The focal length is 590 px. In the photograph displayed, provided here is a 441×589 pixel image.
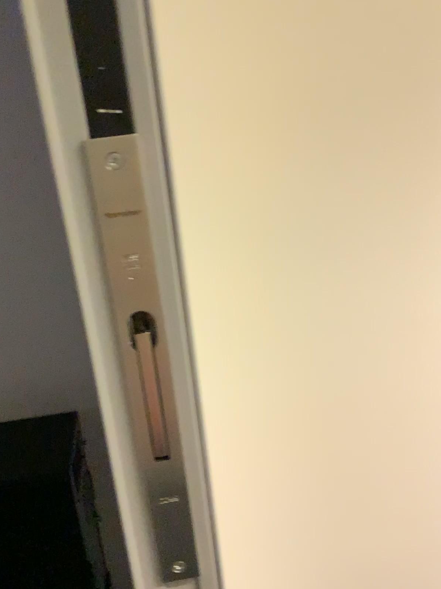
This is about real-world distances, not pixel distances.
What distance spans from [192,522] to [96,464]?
913mm

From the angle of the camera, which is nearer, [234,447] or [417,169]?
[417,169]

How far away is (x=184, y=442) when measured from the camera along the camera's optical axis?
412 mm

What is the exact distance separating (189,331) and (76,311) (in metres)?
0.81

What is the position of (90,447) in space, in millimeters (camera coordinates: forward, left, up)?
(1290, 283, -333)

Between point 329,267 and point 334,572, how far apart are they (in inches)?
34.0

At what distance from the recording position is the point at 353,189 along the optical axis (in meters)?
1.22

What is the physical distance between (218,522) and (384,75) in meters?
1.07

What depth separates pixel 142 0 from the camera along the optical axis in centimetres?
31

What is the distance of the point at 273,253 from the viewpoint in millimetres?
1247

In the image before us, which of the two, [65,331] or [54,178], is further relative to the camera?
[65,331]

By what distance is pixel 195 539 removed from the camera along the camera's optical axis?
1.42ft

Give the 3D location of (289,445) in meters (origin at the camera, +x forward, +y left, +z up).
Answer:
(1.43, -0.17, -0.36)

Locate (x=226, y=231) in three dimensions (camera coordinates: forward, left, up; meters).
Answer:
(1.21, -0.01, 0.13)

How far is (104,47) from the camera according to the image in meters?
0.32

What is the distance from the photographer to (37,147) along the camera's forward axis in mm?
1094

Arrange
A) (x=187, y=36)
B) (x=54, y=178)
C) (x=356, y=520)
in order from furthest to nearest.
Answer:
(x=356, y=520) > (x=187, y=36) > (x=54, y=178)

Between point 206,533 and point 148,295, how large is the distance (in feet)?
0.61

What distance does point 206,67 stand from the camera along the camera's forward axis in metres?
1.09

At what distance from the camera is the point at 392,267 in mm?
1303

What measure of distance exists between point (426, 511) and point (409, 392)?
1.22ft

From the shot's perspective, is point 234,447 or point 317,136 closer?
point 317,136

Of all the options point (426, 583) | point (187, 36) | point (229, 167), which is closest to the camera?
point (187, 36)
